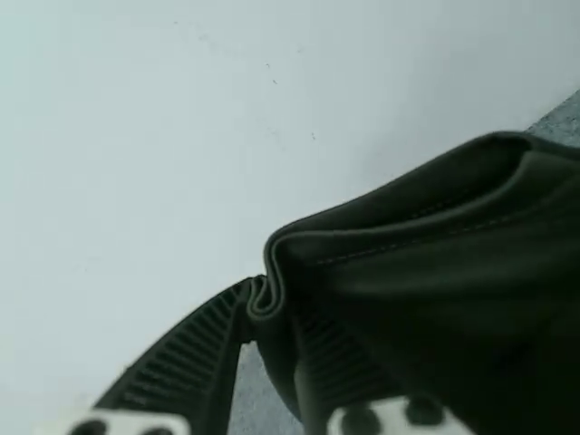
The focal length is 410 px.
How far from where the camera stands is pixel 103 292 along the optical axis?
1.214ft

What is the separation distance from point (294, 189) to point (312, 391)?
266mm

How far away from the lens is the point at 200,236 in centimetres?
35.0

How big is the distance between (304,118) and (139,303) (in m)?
0.231

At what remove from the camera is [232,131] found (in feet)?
0.990

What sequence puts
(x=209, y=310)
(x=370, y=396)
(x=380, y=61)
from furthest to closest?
1. (x=380, y=61)
2. (x=209, y=310)
3. (x=370, y=396)

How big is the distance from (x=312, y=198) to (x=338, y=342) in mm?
256

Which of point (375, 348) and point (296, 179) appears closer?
point (375, 348)

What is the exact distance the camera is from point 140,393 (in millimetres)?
84

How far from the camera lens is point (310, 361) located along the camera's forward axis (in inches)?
3.66

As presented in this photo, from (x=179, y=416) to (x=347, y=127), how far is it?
0.276 meters

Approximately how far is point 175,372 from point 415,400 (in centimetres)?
5.0

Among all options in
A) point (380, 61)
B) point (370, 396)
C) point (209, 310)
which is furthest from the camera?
point (380, 61)

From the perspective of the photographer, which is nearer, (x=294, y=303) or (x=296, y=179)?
(x=294, y=303)

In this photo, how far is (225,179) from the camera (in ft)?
1.065

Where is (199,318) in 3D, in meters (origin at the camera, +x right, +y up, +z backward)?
(-0.023, -0.027, -0.108)

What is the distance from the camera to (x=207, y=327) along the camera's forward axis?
0.347 feet

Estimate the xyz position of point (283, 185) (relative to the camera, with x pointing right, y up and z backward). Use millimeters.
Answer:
(-4, 27, -339)

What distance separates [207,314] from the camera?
111 millimetres

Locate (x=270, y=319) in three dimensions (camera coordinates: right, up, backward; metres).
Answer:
(-0.005, -0.028, -0.112)

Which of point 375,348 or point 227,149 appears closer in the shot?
point 375,348

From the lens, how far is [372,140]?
1.095ft

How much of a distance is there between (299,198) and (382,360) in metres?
0.262
